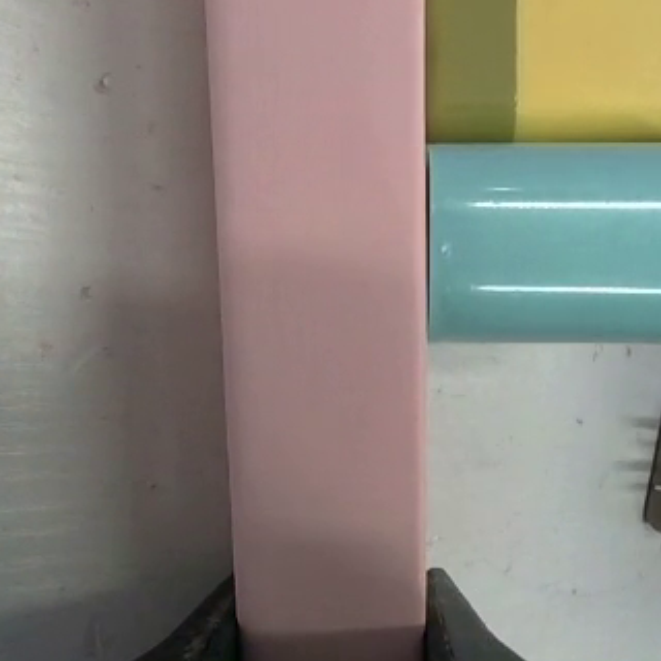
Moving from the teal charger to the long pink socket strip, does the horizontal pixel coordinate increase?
No.
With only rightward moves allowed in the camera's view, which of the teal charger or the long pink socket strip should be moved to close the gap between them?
The long pink socket strip.
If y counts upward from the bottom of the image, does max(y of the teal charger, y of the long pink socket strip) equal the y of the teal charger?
No.
